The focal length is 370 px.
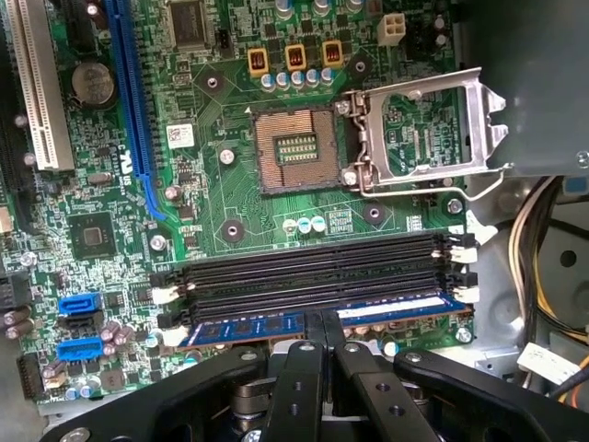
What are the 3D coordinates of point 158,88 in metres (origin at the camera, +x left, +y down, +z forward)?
(0.068, -0.068, 0.180)

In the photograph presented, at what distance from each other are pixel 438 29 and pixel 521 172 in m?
0.080

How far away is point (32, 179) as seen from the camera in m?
0.177

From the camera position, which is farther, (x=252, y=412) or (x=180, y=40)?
(x=180, y=40)

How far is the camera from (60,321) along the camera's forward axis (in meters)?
0.188

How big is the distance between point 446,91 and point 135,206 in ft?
0.560

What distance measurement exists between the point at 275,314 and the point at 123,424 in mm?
109

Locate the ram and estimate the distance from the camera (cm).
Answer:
(248,326), 17.8 cm

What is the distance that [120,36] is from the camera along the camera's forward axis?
169mm

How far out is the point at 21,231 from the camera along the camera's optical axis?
184 millimetres

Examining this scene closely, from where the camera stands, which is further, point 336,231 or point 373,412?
point 336,231

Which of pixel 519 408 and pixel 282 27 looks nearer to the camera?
pixel 519 408

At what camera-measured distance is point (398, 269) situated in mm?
194

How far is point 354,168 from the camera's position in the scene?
18.7cm

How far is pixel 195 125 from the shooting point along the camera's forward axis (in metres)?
0.183

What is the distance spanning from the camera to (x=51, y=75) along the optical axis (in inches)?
6.66

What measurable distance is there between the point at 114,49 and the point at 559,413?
210 mm

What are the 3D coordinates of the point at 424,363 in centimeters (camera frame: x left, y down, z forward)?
(-3.8, 4.0, 10.6)
